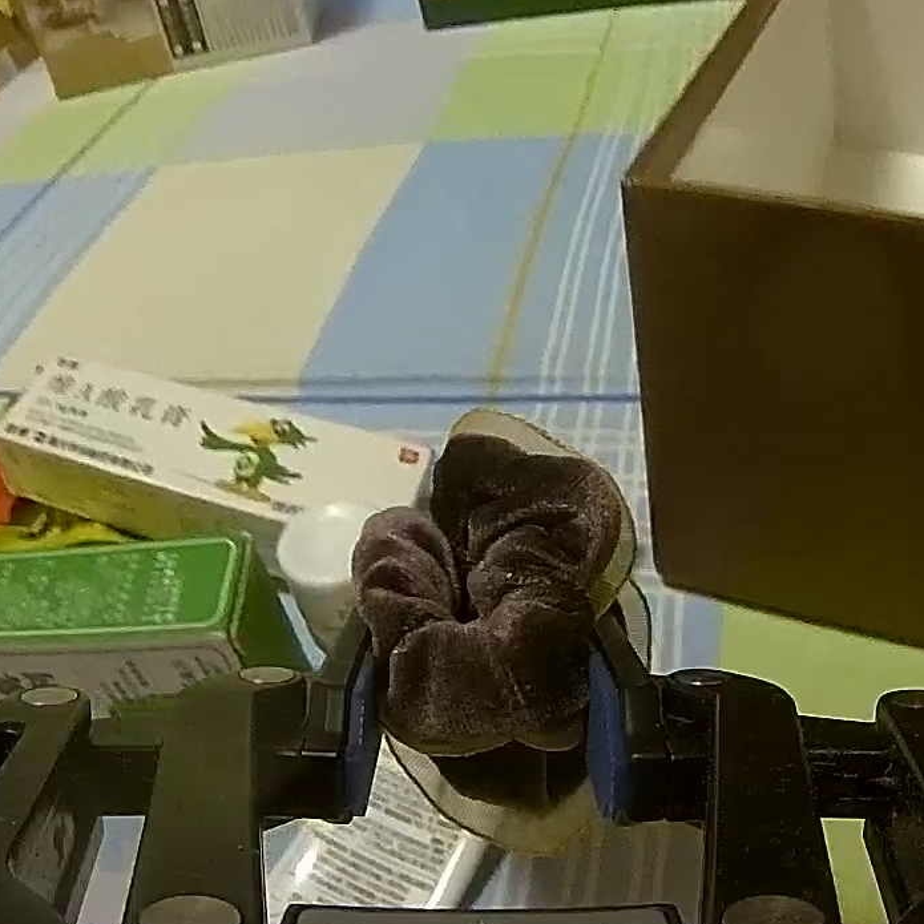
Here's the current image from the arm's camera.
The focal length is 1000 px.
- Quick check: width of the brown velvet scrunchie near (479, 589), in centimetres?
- It measures about 3.2 cm.
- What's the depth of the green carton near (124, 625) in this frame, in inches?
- Estimated at 8.0 in.
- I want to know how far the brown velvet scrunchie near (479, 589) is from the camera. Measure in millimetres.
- Depth: 128 mm.
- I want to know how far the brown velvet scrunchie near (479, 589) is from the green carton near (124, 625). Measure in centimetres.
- About 11.0 cm apart.
